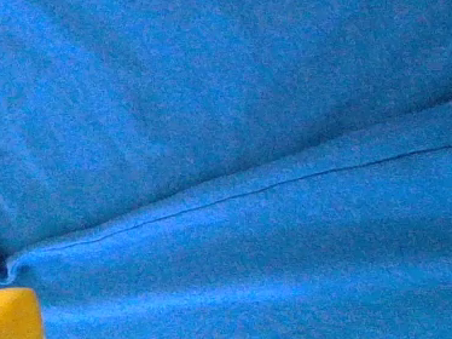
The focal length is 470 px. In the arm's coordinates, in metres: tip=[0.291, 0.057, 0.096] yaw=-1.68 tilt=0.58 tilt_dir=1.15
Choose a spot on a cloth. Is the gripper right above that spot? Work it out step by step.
Cloth: at (229, 3)
Going straight down, the gripper lands at: (382, 184)
Offset right in the image ≈ -0.060 m
Offset up in the image ≈ 0.057 m
Image right, in the arm's axes = (cos(yaw), sin(yaw)) = (cos(-1.68), sin(-1.68)) = (-0.109, -0.994)
Image up, in the arm's axes = (-sin(yaw), cos(yaw)) = (0.994, -0.109)
Move = offset right × image right + offset up × image up = -0.060 × (-0.109, -0.994) + 0.057 × (0.994, -0.109) = (0.063, 0.053) m
Goal = tip + move = (0.291, 0.057) + (0.063, 0.053) = (0.354, 0.110) m
Length of the move = √(0.063² + 0.053²) = 0.082 m
Lined up (within 0.02 m)? 0.082 ≥ 0.02, so no
